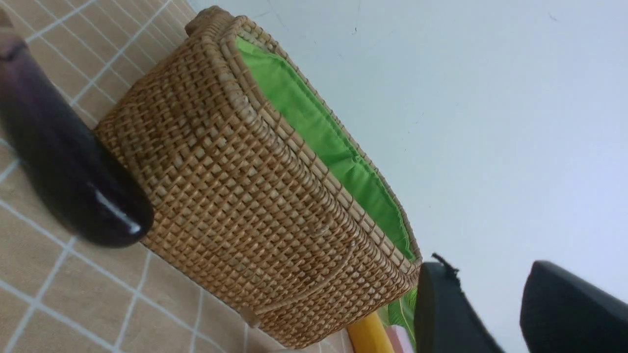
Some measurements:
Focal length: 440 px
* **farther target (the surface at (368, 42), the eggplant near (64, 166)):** surface at (368, 42)
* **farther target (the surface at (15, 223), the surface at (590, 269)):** surface at (590, 269)
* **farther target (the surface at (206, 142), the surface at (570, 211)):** surface at (570, 211)
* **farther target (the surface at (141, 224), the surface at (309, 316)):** surface at (309, 316)
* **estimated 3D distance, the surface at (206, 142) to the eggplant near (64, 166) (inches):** 3.3
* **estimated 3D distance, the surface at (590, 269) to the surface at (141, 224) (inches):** 44.0
